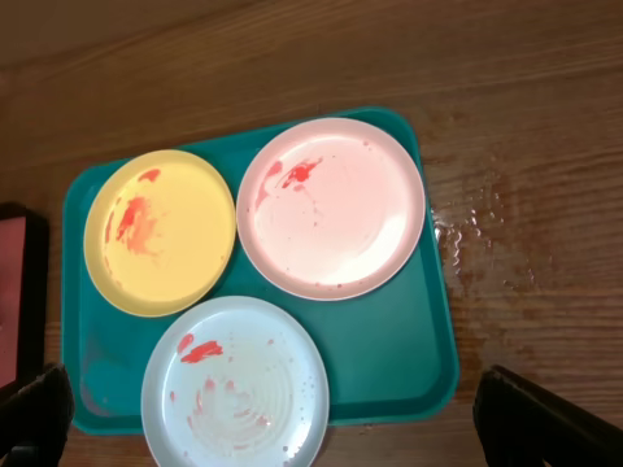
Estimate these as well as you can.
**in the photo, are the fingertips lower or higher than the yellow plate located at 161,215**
Lower.

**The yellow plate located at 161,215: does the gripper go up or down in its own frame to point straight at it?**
Down.

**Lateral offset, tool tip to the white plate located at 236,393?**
Left by 3.5 cm.

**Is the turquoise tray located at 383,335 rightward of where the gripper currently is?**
Yep.

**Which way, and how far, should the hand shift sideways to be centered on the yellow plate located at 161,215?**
Left by 12.8 cm.

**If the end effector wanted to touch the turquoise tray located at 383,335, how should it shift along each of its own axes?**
Right by 10.4 cm, down by 18.2 cm and forward by 24.9 cm.

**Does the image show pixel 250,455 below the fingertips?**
Yep.

